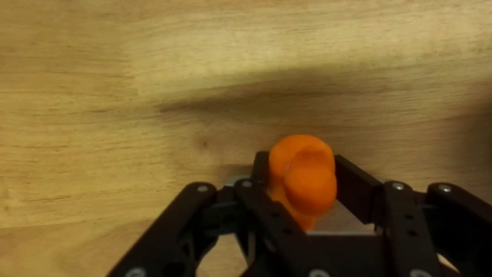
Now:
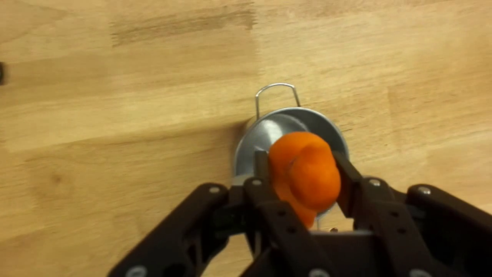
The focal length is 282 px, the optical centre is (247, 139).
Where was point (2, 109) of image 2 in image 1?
[127, 22]
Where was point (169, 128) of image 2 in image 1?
[391, 72]
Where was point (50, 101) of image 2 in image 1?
[199, 12]
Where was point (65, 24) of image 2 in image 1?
out of view
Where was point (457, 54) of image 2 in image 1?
out of view
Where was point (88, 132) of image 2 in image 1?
[253, 70]
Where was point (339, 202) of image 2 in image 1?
on the gripper
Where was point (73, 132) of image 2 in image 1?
[230, 68]
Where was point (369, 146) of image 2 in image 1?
out of view
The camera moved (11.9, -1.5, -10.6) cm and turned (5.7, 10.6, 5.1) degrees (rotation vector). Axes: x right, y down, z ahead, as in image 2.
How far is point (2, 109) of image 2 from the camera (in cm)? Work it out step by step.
Same point in image 1: (127, 22)
Lens distortion: small
With the camera's turn undone = (127, 22) rotated by (-5.7, -10.6, -5.1) degrees = (55, 57)
Parallax in x = 55 - 2 = 53 px
Pixels from centre = 55 - 247 = -192 px
Depth = (focal length · move right - pixels from centre · move ahead) / parallax = (282 · 11.9 - (-192) · (-10.6)) / 53 = (3355.8 - 2035.2) / 53 = 1320.6 / 53 = 24.9 cm
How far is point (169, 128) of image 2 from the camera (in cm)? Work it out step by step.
Same point in image 1: (391, 72)
Lens distortion: small
With the camera's turn undone = (391, 72) rotated by (-5.7, -10.6, -5.1) degrees = (324, 95)
Parallax in x = 324 - 169 = 155 px
Pixels from centre = 324 - 247 = 77 px
Depth = (focal length · move right - pixels from centre · move ahead) / parallax = (282 · 11.9 - 77 · (-10.6)) / 155 = (3355.8 - (-816.2)) / 155 = 4172 / 155 = 26.9 cm
